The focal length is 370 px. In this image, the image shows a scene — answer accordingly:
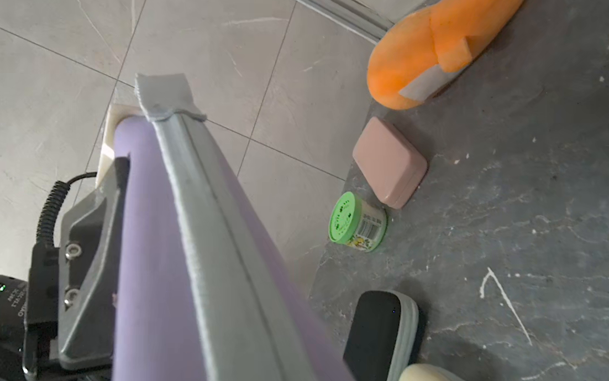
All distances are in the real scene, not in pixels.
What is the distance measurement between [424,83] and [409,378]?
297 millimetres

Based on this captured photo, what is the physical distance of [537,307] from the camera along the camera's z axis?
0.284 meters

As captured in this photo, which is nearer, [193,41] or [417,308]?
[417,308]

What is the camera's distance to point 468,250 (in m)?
0.361

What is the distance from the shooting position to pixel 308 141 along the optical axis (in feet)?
2.429

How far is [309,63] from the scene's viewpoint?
74.1 cm

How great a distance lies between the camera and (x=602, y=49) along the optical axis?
31.3 centimetres

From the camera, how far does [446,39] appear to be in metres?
0.418

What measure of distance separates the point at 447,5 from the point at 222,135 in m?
0.415

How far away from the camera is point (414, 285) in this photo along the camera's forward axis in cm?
41.3

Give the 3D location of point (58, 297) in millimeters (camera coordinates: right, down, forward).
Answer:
(-117, 48, 164)

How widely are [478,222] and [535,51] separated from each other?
158mm

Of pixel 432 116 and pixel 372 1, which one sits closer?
pixel 432 116

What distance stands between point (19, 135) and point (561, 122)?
72.9cm

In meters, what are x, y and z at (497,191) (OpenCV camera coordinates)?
(0.172, 0.002, 0.356)

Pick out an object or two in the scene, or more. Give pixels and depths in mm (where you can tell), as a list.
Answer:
- lavender sleeve (150, 334)
- green-lidded tub (356, 223): 484 mm
- orange plush whale (448, 36): 416 mm
- pink case (389, 162): 495 mm

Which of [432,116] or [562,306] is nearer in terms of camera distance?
[562,306]

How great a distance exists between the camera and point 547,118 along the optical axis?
336mm
